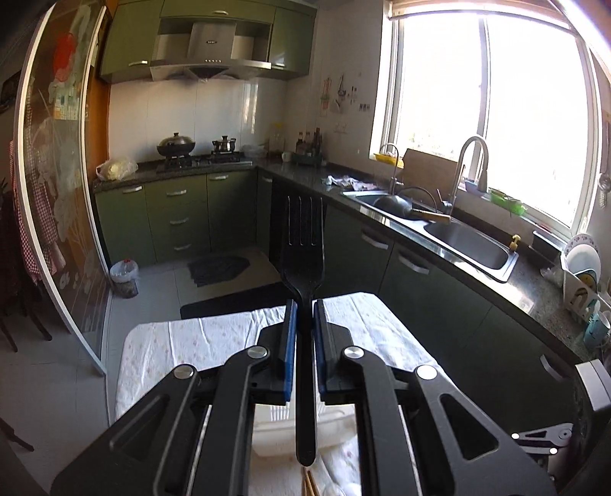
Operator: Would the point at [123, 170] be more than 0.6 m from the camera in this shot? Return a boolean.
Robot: True
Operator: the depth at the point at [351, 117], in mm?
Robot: It's roughly 1497 mm from the lens.
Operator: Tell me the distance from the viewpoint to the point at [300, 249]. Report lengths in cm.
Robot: Looks like 13.5 cm.
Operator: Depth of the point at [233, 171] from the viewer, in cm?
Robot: It's roughly 160.6 cm from the lens.
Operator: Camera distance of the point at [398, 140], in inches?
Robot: Estimated at 54.0 in.
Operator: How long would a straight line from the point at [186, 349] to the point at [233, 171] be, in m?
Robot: It comes to 1.483 m.
